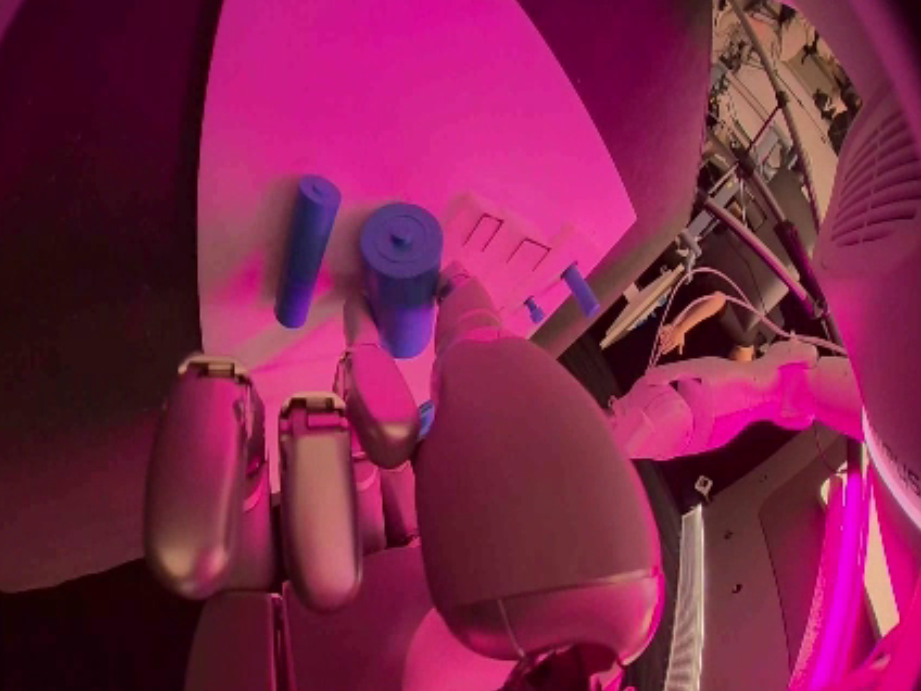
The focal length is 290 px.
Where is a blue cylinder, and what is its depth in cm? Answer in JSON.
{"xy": [318, 200], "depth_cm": 7.8}
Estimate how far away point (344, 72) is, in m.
0.065
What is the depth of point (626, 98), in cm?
12.7
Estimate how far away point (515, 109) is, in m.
0.104
